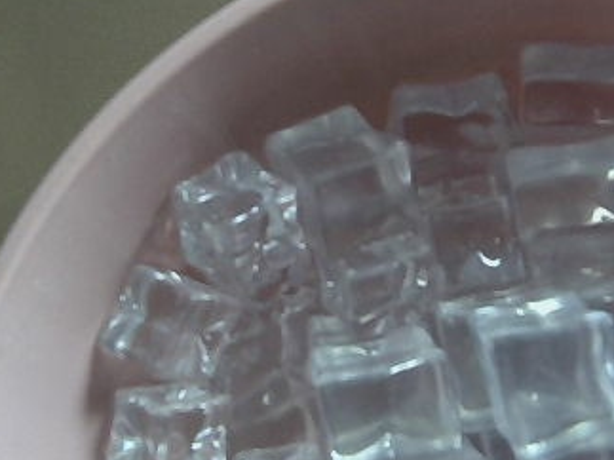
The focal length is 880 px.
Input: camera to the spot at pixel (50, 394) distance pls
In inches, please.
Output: 6.3 inches
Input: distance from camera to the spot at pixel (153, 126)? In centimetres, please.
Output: 14.0 centimetres
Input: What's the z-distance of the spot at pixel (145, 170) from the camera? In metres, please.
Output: 0.150 metres
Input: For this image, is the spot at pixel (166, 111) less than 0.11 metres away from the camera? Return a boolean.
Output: False
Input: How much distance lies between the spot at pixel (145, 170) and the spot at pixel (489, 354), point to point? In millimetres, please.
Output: 72 millimetres
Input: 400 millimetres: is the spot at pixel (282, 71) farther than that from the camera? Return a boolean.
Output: False
